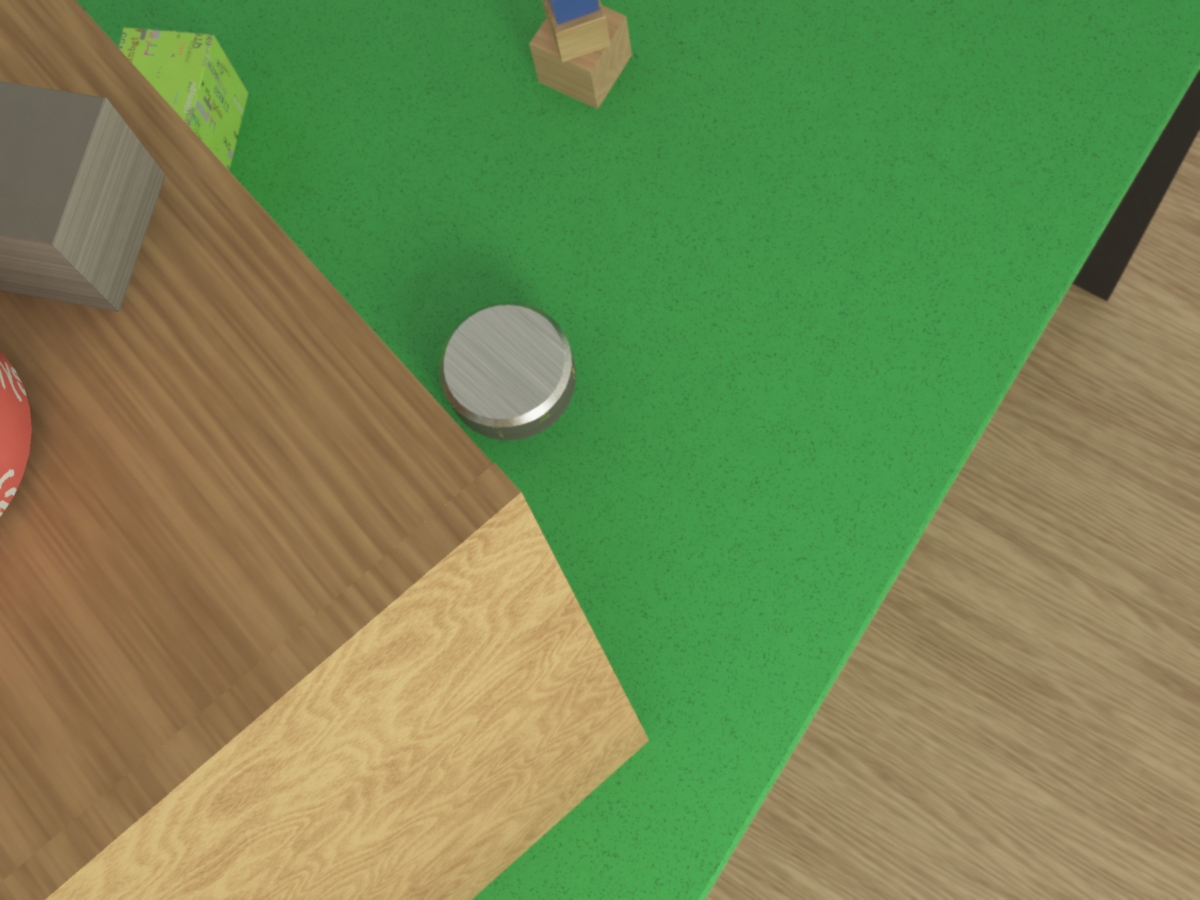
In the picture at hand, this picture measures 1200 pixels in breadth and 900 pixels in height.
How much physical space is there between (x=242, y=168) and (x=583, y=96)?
0.24m

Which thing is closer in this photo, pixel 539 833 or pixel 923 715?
pixel 539 833

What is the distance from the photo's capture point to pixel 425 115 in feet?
3.53

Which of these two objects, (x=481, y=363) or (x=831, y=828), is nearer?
(x=481, y=363)

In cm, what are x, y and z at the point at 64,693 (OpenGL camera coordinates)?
(-14.7, -6.7, -42.4)

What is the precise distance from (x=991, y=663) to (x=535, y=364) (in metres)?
1.03

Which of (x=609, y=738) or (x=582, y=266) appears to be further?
(x=582, y=266)

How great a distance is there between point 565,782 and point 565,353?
27.8 cm

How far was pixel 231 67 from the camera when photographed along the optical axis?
106.0 cm

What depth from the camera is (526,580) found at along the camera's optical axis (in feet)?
1.63

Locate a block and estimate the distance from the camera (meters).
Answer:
[579, 33], 0.999 meters

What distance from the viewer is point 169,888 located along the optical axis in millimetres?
476

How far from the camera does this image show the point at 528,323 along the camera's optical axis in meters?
0.98

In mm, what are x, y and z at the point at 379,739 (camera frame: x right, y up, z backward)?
(-74, -97, -516)

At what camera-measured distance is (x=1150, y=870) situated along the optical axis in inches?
68.05

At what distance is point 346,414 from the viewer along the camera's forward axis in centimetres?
44.2

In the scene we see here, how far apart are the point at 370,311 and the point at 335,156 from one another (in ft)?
0.40

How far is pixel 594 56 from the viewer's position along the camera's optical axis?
40.26 inches
